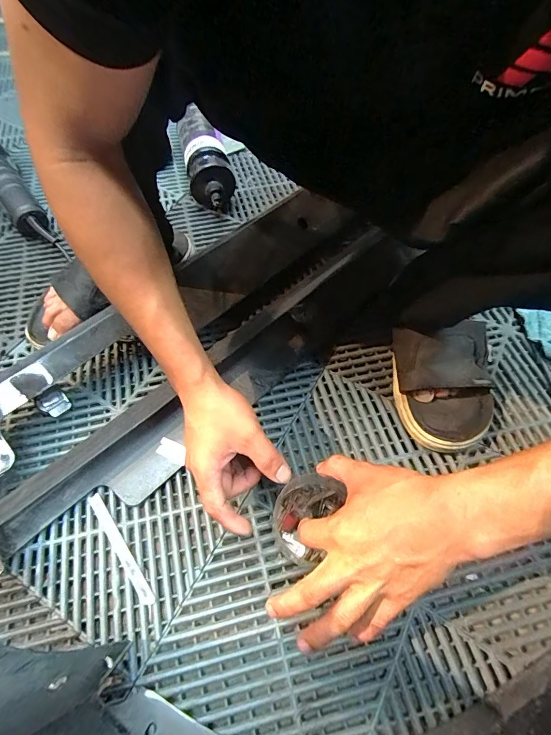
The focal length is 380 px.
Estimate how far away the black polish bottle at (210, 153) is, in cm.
69.7
